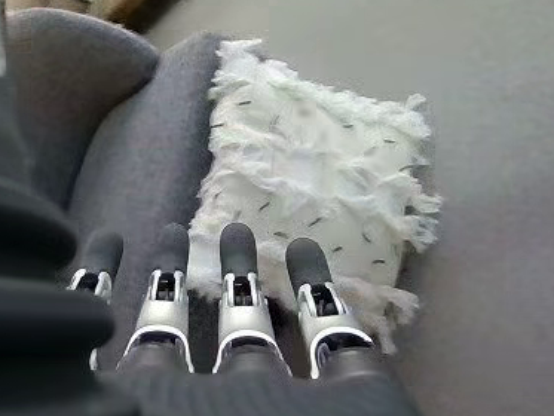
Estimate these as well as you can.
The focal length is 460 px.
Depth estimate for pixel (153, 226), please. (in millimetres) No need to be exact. approximately 755 mm
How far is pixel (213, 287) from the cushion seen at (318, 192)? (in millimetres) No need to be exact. approximately 207 mm
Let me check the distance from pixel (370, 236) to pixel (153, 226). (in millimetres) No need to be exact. approximately 342 mm
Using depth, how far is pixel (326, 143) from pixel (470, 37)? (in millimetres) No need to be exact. approximately 352 mm
